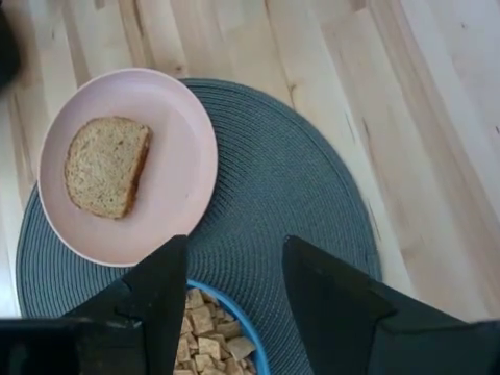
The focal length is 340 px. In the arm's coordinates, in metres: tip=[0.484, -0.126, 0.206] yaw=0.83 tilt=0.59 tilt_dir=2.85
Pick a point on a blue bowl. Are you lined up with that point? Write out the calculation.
Blue bowl: at (260, 353)
Where the gripper would land: (281, 249)
Offset right in the image ~ -0.012 m
Offset up in the image ~ -0.071 m
Image right, in the arm's axes = (cos(yaw), sin(yaw)) = (cos(0.83), sin(0.83)) = (0.675, 0.738)
Image up, in the arm's axes = (-sin(yaw), cos(yaw)) = (-0.738, 0.675)
Move = offset right * image right + offset up * image up = -0.012 * (0.675, 0.738) + (-0.071) * (-0.738, 0.675) = (0.044, -0.057) m
New position = tip + move = (0.484, -0.126) + (0.044, -0.057) = (0.528, -0.183) m
Length of the move = sqrt(0.044**2 + (-0.057)**2) = 0.072 m
Lined up (within 0.02 m)? 0.072 >= 0.02, so no
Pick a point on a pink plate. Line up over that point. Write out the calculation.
Pink plate: at (138, 94)
Where the gripper would land: (281, 249)
Offset right in the image ~ -0.137 m
Offset up in the image ~ 0.158 m
Image right, in the arm's axes = (cos(yaw), sin(yaw)) = (cos(0.83), sin(0.83)) = (0.675, 0.738)
Image up, in the arm's axes = (-sin(yaw), cos(yaw)) = (-0.738, 0.675)
Move = offset right * image right + offset up * image up = -0.137 * (0.675, 0.738) + 0.158 * (-0.738, 0.675) = (-0.209, 0.006) m
New position = tip + move = (0.484, -0.126) + (-0.209, 0.006) = (0.275, -0.120) m
Length of the move = sqrt((-0.209)**2 + 0.006**2) = 0.209 m
Lined up before the move (within 0.02 m)? 0.209 >= 0.02, so no
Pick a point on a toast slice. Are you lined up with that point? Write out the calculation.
Toast slice: at (108, 150)
Where the gripper would land: (281, 249)
Offset right in the image ~ -0.164 m
Offset up in the image ~ 0.099 m
Image right, in the arm's axes = (cos(yaw), sin(yaw)) = (cos(0.83), sin(0.83)) = (0.675, 0.738)
Image up, in the arm's axes = (-sin(yaw), cos(yaw)) = (-0.738, 0.675)
Move = offset right * image right + offset up * image up = -0.164 * (0.675, 0.738) + 0.099 * (-0.738, 0.675) = (-0.184, -0.054) m
New position = tip + move = (0.484, -0.126) + (-0.184, -0.054) = (0.300, -0.180) m
Length of the move = sqrt((-0.184)**2 + (-0.054)**2) = 0.192 m
Lined up (within 0.02 m)? 0.192 >= 0.02, so no
